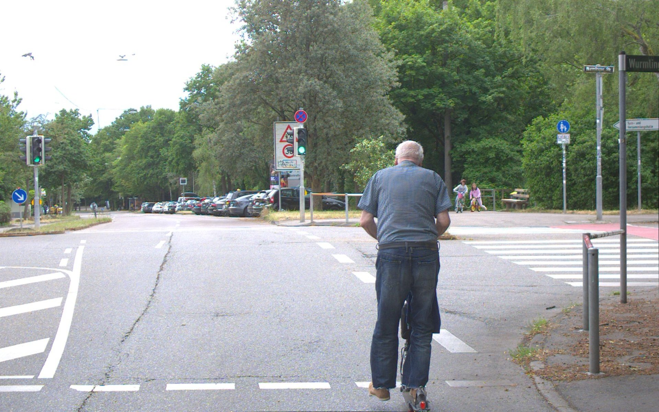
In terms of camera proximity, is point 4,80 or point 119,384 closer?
point 119,384

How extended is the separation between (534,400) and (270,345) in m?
3.24

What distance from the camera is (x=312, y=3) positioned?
4633 cm

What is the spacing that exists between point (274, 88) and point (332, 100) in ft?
9.08

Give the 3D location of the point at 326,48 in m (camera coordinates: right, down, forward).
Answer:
(-0.02, -5.86, 45.31)

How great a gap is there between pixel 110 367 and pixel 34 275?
26.9ft

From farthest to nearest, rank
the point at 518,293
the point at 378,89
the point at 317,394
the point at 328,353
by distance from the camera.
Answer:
the point at 378,89
the point at 518,293
the point at 328,353
the point at 317,394

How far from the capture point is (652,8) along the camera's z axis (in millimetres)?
36348

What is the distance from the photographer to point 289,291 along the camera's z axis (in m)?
15.5

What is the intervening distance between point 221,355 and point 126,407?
7.63 feet

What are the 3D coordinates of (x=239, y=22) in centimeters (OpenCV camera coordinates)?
(-363, -738, 4864)

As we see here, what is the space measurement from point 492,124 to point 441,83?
4.47m

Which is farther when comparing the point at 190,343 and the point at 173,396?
the point at 190,343

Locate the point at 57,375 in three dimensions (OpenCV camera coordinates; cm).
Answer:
(-212, 136, 923)

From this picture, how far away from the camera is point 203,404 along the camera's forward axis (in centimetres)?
816

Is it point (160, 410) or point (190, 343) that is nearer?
point (160, 410)

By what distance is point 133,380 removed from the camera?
9.01 m

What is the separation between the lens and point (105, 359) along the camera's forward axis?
10.1m

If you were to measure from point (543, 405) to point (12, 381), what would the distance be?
4009 millimetres

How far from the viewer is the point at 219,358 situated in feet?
32.9

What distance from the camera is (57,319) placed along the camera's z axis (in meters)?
12.7

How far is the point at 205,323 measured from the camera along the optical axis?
40.7 feet

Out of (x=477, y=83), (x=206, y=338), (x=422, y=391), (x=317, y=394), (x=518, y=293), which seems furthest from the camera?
(x=477, y=83)
